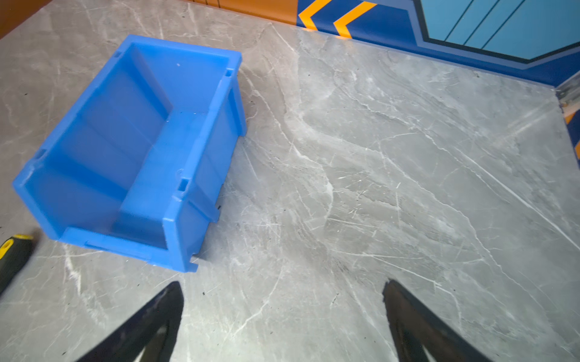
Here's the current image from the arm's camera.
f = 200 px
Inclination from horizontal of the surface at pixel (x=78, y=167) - 88°
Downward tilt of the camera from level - 66°
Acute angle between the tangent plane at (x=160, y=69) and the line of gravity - 2°
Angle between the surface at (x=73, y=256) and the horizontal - 0°
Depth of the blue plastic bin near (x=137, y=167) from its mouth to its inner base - 0.11 m
